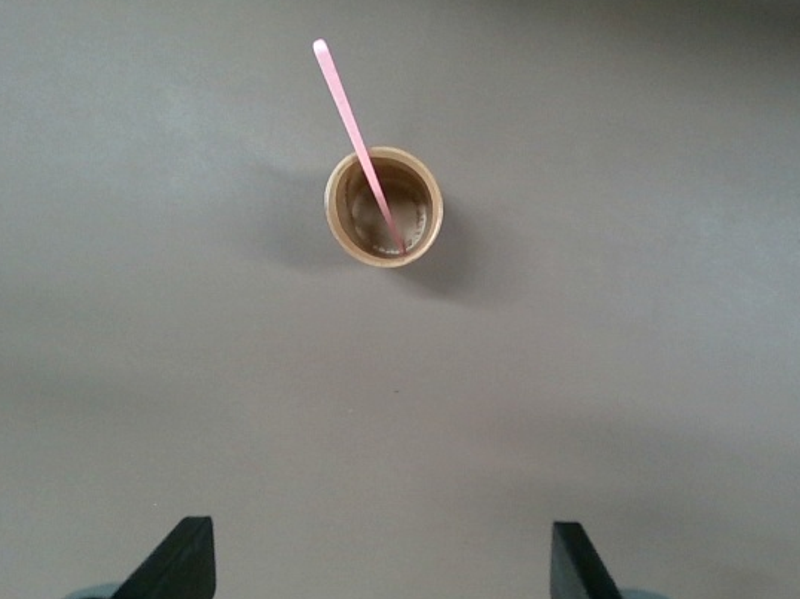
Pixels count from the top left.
Operator: depth of the tan cup
Answer in mm. Roughly is fine.
Robot: 504 mm
Operator: depth of the pink chopstick
Answer in mm. Roughly is fine.
Robot: 310 mm
Operator: How do I reposition the tool tip sideways and up or down so it's aimed at the pink chopstick, in mm? Roughly is fine.
Robot: 44 mm to the left and 191 mm up
Operator: How should I move — left/right, up/down — so the gripper aims at the tan cup, in mm? Roughly is fine.
Robot: 43 mm to the left and 113 mm up
